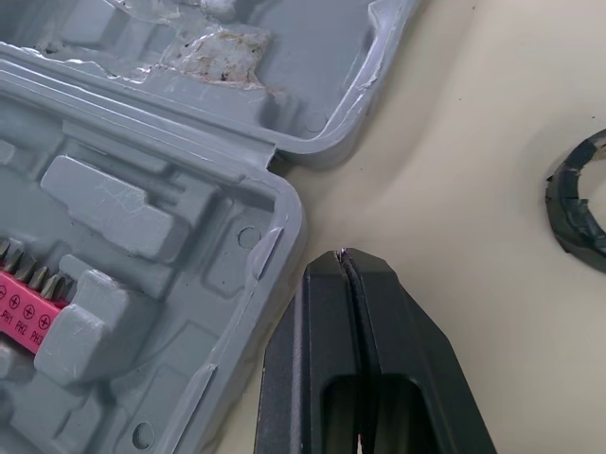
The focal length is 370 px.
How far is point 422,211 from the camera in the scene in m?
0.122

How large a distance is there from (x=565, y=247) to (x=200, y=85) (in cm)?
13.1

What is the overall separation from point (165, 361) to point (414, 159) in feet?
0.349

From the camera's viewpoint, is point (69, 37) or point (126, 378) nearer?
point (126, 378)

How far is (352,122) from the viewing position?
0.116 metres

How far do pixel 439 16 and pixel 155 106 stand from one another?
4.37 inches

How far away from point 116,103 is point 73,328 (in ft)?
0.262

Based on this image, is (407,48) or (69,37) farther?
(69,37)

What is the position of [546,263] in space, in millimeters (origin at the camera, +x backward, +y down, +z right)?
(-110, 11, 73)

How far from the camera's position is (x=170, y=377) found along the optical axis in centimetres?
11.7

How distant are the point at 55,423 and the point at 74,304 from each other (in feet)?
0.129

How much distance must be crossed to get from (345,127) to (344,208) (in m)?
0.027

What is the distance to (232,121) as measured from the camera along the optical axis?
122mm

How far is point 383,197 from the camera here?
126mm

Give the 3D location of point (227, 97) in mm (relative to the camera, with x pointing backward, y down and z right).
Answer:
(-130, -45, -27)

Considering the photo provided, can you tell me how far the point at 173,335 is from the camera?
120 millimetres

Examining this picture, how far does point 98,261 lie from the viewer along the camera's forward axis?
13.2 centimetres

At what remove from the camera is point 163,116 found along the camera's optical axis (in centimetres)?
12.8

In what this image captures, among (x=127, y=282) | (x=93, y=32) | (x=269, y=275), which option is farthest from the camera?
(x=93, y=32)

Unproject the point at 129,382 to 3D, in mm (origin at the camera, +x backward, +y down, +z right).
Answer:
(-119, 51, -57)

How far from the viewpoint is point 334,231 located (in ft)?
0.411

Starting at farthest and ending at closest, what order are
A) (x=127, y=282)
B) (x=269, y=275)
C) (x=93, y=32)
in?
1. (x=93, y=32)
2. (x=127, y=282)
3. (x=269, y=275)

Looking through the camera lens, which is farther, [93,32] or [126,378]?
[93,32]
